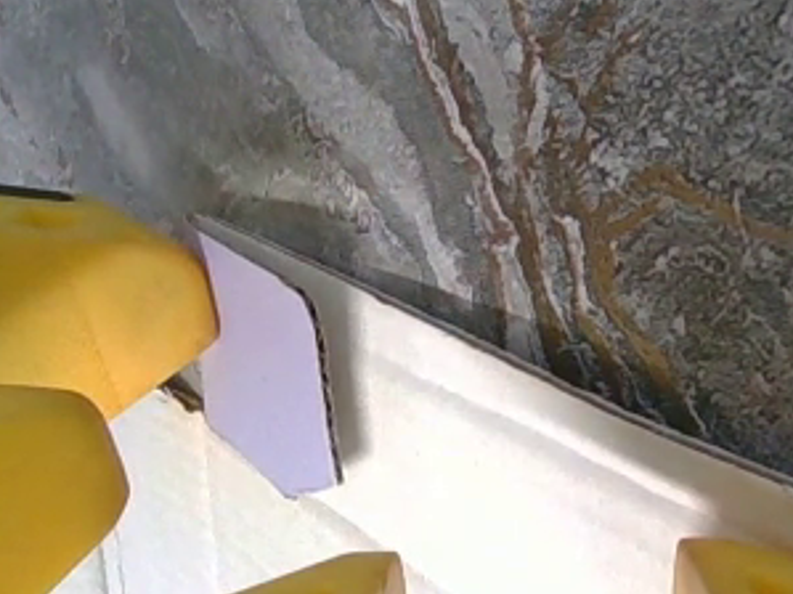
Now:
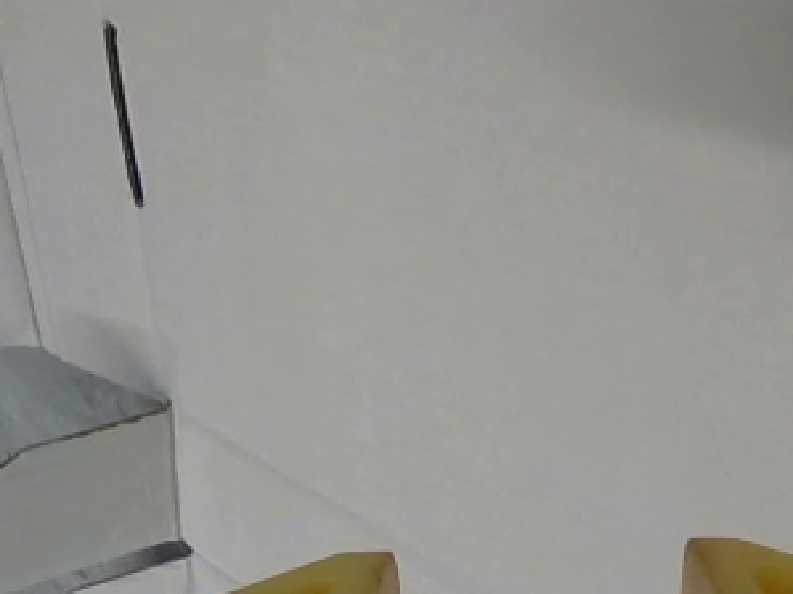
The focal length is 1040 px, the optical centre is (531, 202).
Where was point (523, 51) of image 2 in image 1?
out of view
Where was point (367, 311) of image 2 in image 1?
out of view
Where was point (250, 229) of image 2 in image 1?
out of view
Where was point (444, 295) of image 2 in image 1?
out of view
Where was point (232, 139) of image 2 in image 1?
out of view
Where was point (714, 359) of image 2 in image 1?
out of view
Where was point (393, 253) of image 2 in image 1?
out of view
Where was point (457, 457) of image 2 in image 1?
out of view
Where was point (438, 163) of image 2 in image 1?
out of view
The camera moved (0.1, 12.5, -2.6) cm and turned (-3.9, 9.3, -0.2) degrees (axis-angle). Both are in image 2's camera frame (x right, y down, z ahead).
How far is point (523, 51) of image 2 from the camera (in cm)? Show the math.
Same point in image 1: out of view, so can't triangulate
Depth by eye ≈ 15.2 cm
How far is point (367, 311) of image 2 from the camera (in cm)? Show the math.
Same point in image 1: out of view, so can't triangulate
Depth by eye ≈ 18.9 cm
